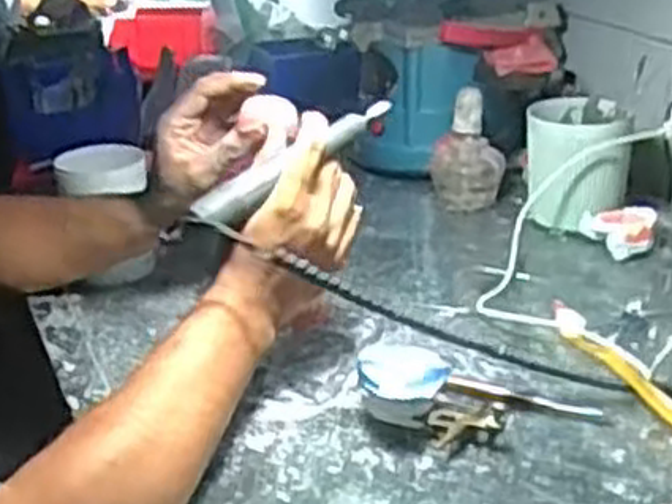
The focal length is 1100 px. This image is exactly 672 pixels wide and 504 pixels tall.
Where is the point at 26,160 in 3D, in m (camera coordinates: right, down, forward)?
(-0.390, -0.115, 1.383)

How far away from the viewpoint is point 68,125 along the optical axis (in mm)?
1390

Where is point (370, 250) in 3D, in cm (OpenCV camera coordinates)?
(3.1, -0.1, 100.1)

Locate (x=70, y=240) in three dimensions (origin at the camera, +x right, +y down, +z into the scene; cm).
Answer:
(-22.2, -0.9, 91.9)

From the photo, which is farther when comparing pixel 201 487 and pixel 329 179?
pixel 329 179

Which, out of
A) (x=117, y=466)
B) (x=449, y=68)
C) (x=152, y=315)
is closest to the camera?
(x=117, y=466)

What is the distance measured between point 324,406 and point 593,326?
0.239m

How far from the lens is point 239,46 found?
1757mm

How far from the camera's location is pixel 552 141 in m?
1.017

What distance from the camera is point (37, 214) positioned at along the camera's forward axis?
0.932 meters

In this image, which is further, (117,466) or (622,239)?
(622,239)

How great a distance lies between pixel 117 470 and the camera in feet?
1.994

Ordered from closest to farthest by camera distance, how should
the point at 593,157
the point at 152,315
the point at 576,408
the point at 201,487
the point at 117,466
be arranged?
1. the point at 117,466
2. the point at 201,487
3. the point at 576,408
4. the point at 152,315
5. the point at 593,157

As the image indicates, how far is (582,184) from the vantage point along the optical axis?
3.342 feet

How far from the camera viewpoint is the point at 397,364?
75.8 cm

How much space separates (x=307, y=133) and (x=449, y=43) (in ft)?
1.394

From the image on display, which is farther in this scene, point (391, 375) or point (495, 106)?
point (495, 106)

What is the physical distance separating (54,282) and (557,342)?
42.9cm

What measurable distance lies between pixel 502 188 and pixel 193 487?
0.585 m

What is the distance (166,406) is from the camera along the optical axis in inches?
25.83

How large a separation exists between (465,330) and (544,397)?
4.26 inches

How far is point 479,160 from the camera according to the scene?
1090mm

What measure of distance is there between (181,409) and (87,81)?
813 mm
